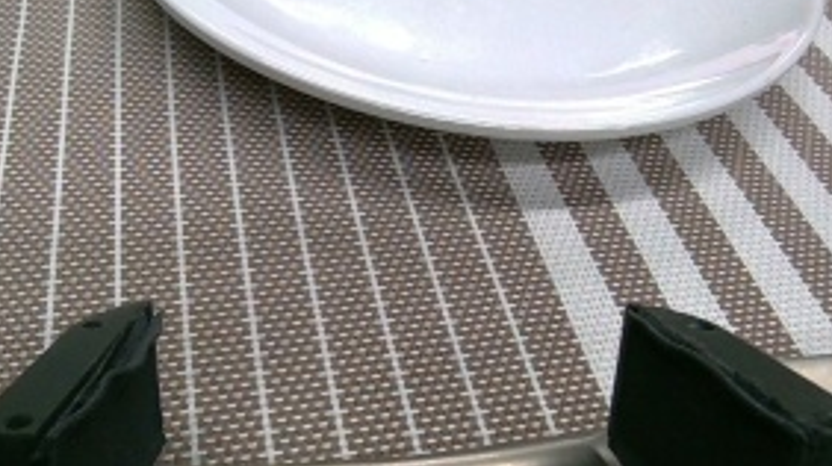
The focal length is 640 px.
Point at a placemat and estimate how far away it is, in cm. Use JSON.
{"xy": [387, 269], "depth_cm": 13.4}
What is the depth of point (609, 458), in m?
0.11
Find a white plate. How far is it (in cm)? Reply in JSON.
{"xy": [503, 45], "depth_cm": 17.3}
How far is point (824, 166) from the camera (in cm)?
16.1
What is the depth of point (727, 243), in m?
0.14
